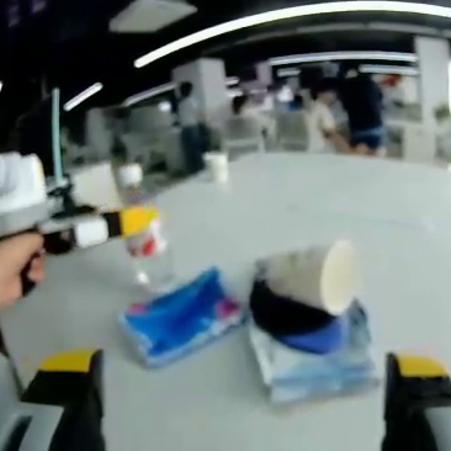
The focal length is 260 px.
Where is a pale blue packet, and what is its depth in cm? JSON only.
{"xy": [313, 364], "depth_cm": 21.9}
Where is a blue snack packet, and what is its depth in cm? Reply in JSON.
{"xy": [184, 314], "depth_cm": 28.5}
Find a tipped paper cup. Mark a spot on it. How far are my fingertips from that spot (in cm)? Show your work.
Where the fingertips would meet: pixel (260, 346), depth ≈ 12.8 cm
Tipped paper cup: pixel (307, 276), depth ≈ 23.3 cm
Ahead = object depth - fingertip depth = 23.3 - 12.8 = 10.5 cm
Right of the fingertips ≈ 5.2 cm
Down from the fingertips ≈ -2.1 cm
Straight-line distance = √(ahead² + right² + down²) = √(10.5² + 5.2² + (-2.1)²) = 11.9 cm
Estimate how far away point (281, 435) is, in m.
0.167
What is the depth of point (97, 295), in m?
0.365
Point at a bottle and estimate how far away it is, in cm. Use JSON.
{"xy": [149, 247], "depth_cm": 30.6}
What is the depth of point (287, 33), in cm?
402.5
